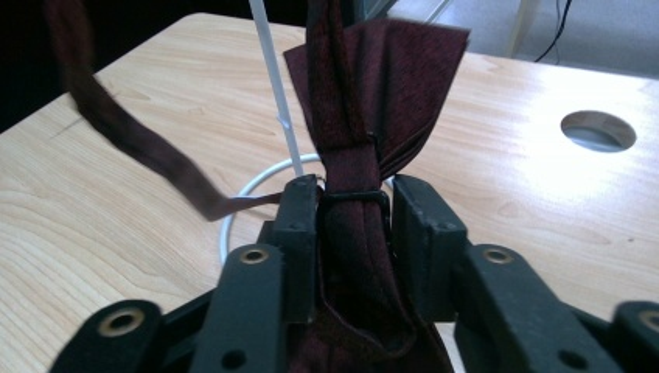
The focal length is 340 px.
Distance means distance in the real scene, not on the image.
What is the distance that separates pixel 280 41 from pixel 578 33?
162.4 cm

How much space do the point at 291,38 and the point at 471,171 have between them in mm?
293

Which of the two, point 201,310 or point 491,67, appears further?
point 491,67

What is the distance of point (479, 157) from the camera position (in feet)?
0.861

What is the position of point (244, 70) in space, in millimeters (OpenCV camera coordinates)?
(-98, -134, 391)

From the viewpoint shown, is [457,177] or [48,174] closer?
[457,177]

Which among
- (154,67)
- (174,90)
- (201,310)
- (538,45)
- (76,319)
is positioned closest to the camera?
(201,310)

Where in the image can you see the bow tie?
[366, 117]

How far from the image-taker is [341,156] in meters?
0.099

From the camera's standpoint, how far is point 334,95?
0.094m

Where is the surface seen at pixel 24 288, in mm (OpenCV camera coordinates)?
(-218, 73, 240)

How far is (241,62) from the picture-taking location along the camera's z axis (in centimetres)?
40.5

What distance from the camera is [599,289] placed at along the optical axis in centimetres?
18.9

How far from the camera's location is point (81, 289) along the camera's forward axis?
233mm

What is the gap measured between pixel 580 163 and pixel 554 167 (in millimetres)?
19

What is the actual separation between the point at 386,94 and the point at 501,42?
1.708m

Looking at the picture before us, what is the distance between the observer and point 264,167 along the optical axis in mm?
284

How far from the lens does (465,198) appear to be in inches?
9.44
